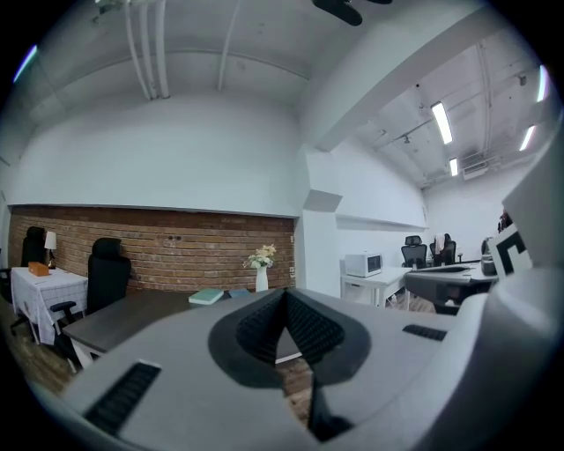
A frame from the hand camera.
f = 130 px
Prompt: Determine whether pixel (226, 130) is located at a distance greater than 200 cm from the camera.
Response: no

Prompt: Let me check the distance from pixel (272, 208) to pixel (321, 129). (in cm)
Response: 91.6 cm

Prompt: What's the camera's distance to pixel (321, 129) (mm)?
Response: 1116 mm

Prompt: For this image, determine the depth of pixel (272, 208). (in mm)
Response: 1160 mm

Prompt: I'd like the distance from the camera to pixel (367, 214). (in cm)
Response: 170.4 cm

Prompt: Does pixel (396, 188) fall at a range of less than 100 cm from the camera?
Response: no

